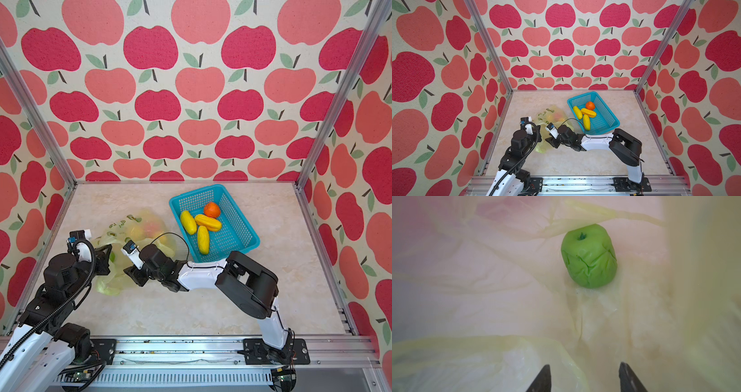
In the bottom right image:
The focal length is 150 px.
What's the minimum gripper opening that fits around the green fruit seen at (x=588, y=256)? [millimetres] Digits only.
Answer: 66
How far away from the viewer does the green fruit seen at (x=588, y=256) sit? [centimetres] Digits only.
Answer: 18.1
